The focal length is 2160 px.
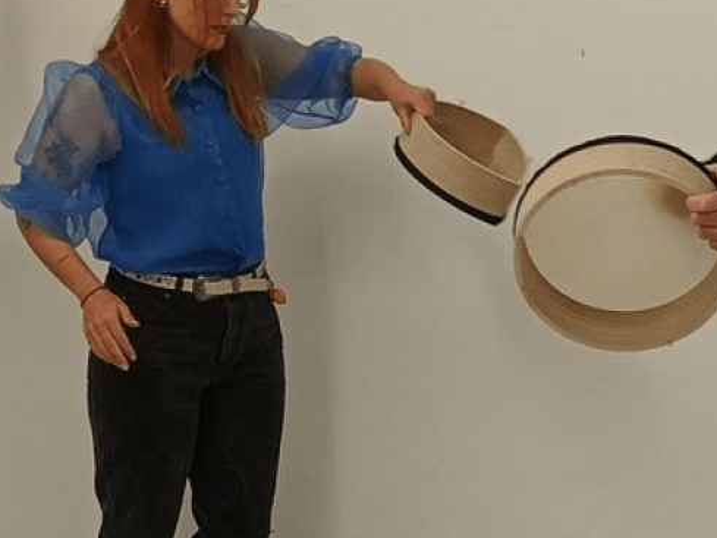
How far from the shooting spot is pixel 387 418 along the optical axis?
146 inches

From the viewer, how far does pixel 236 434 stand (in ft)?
11.1

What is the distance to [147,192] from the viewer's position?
327 cm

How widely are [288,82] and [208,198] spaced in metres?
0.26

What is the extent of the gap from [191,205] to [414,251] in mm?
543

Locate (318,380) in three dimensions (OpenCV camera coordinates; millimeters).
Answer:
(-68, 193, 3734)

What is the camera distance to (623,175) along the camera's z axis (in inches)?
106

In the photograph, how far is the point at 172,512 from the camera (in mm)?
3333

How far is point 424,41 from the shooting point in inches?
143

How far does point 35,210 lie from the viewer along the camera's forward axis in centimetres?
322

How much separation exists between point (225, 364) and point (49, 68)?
1.72ft

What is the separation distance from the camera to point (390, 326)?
3.70 metres

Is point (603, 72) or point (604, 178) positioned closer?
point (604, 178)

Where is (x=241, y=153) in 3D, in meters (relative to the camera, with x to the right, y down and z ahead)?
(-0.18, -0.18, 3.33)

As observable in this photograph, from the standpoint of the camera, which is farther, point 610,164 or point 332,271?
point 332,271

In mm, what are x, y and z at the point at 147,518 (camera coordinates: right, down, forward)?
(-325, 383, 3306)

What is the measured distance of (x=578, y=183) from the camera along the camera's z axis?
273 cm

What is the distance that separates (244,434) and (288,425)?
36 cm

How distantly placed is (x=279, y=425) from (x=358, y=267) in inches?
15.0

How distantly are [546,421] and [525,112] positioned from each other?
0.52m
